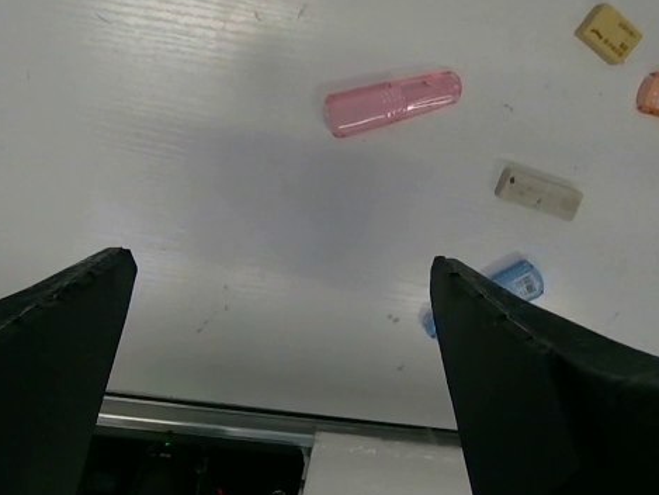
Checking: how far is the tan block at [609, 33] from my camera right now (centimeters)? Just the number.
33.1
